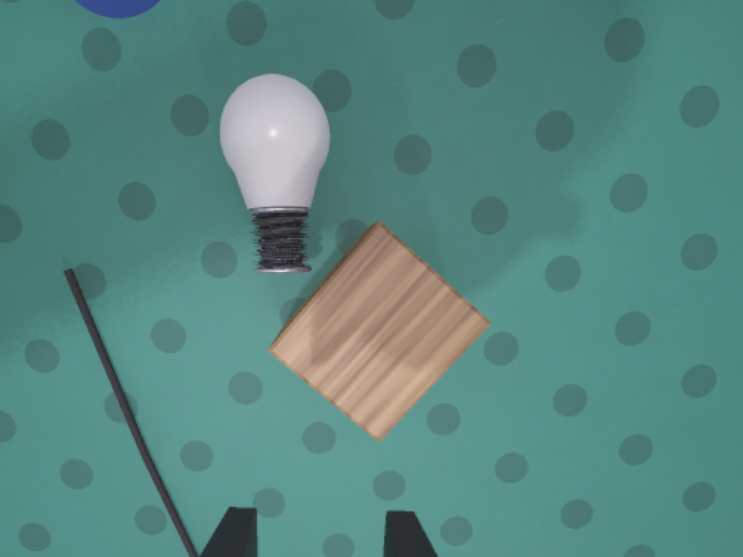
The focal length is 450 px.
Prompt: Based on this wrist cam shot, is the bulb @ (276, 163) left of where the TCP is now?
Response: Yes.

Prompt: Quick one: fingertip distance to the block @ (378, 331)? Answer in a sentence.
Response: Distance is 82 mm.

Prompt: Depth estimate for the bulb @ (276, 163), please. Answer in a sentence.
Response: It's about 167 mm away.

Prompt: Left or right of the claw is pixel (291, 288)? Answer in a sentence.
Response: The answer is left.

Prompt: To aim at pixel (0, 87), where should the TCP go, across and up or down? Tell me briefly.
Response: Approximately 143 mm to the left and 117 mm up.

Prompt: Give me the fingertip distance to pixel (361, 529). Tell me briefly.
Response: 160 mm from the fingertips.

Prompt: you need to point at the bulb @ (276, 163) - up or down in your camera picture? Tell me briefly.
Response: Up, in its own frame.

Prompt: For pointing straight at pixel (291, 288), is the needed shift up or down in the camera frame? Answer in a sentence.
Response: It's up.

